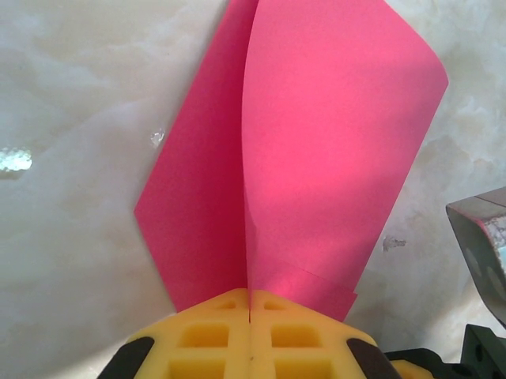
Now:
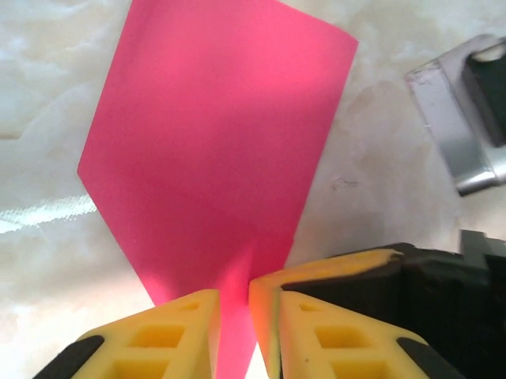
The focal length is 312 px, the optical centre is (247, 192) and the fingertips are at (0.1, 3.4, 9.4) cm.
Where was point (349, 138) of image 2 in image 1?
[408, 195]
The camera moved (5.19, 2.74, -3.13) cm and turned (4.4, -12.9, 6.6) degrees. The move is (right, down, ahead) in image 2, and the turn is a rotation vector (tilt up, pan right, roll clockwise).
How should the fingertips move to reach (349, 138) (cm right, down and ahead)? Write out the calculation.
Match in image 1: (408, 195)
Lens distortion: small
Without the rotation = (408, 195) rotated by (-4.4, 12.9, -6.6) degrees = (511, 195)
Shift in x = 511 - 349 = 162 px
Pixels from centre = 511 - 247 = 264 px
Depth = (focal length · move right - pixels from centre · move ahead) / shift = (312 · 5.19 - 264 · (-3.13)) / 162 = (1619.28 - (-826.32)) / 162 = 2445.6 / 162 = 15.1 cm
Right of the camera = (x - centre x) · depth / focal length = (349 - 247) · 15.1 / 312 = 4.9 cm
Down from the camera = (y - centre y) · depth / focal length = (138 - 192) · 15.1 / 312 = -2.6 cm
Offset = (right, down, depth) - fingertips = (4.9, -2.6, 15.1) - (0.1, 3.4, 9.4) = (4.8, -6.0, 5.7) cm
Between the fingers? no
